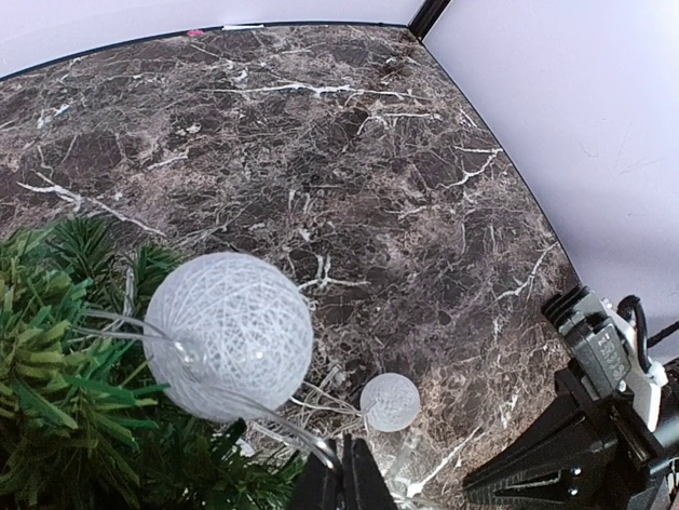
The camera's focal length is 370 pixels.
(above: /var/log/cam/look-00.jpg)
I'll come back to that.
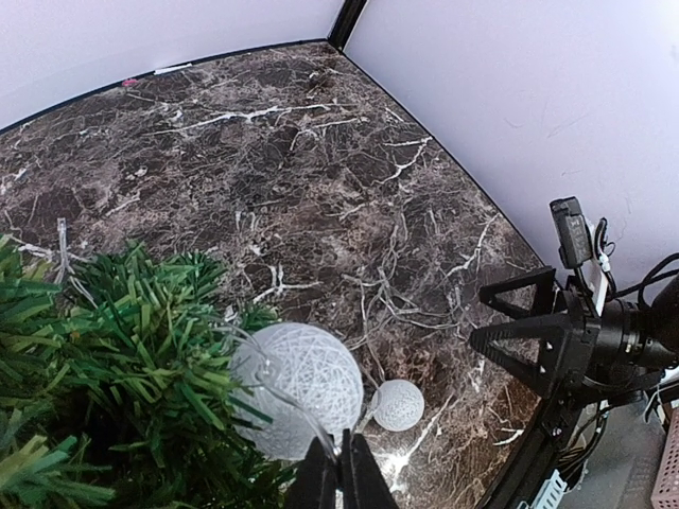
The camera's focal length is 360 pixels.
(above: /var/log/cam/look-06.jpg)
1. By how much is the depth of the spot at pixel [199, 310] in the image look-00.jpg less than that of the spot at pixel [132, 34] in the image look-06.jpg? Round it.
12 inches
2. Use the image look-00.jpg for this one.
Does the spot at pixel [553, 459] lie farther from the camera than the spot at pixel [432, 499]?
no
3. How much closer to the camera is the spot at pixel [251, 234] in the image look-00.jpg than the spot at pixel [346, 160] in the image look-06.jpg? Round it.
6 inches
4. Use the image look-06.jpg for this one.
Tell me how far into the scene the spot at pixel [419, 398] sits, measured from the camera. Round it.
13 inches
